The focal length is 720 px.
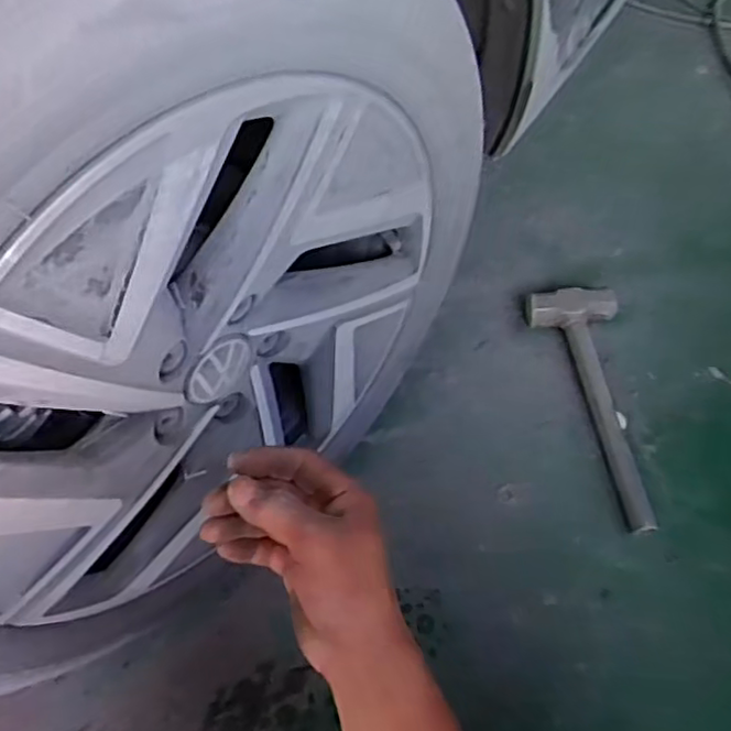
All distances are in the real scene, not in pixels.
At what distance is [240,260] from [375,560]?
218 millimetres

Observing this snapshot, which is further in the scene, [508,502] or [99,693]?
[508,502]

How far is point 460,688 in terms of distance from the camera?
0.69 metres

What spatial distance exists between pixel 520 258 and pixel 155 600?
0.70m

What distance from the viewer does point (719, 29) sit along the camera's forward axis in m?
1.16

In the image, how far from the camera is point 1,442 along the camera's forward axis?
1.601 ft

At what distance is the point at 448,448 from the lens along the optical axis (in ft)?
2.91

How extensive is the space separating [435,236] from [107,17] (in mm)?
408

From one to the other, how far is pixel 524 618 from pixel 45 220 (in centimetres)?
60.2

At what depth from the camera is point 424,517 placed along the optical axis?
84.1 cm

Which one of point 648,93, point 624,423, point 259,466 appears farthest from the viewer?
point 648,93

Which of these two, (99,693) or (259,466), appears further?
(99,693)

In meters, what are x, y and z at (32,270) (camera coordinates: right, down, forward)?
(-0.164, -0.047, 0.353)

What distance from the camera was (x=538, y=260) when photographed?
1.05 m

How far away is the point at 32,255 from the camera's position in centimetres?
34.8

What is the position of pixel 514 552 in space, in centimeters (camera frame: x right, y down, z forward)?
(16.5, 20.6, 79.1)

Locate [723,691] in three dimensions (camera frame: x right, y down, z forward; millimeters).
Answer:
(402, 366, 803)

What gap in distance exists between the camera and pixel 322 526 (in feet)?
1.28

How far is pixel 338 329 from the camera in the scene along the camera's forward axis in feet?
2.11

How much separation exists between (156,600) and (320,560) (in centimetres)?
32.9

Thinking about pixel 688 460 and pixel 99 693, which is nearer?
pixel 99 693

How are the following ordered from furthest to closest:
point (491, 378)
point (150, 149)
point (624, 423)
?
point (491, 378) > point (624, 423) > point (150, 149)

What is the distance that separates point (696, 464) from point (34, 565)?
2.429ft
